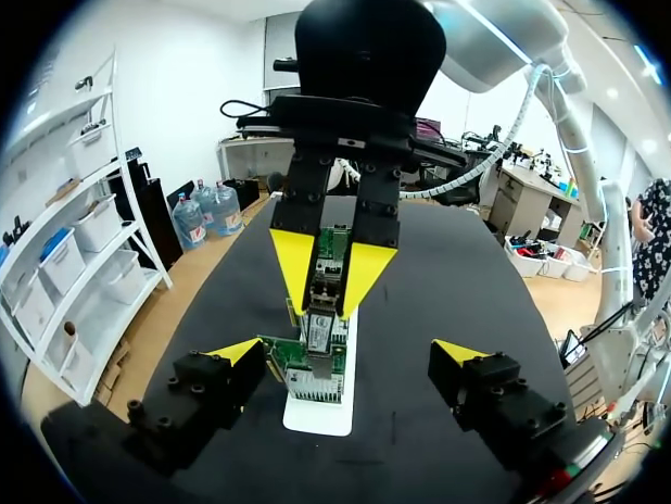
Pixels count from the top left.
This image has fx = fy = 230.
A string stretched from the module near x=323, y=313 to pixel x=217, y=325 would measure 0.28 metres.
In the depth comparison of the module near x=323, y=313 and pixel x=247, y=87, the closer one is the module near x=323, y=313.
As the crow flies, pixel x=539, y=236 to pixel x=447, y=197 is 1.03 metres.
Between pixel x=217, y=325 and pixel x=204, y=252, the object deeper in the scene is pixel x=204, y=252.
Between pixel x=217, y=343 and pixel x=447, y=197, the greater distance from the camera belongs to pixel x=447, y=197.
The distance separating pixel x=217, y=343 and pixel x=247, y=87 is roughly 3.33 metres.
Pixel x=275, y=153 sits 2.89 metres from the camera.
The distance from the camera to pixel x=539, y=236 is 1.50 metres.
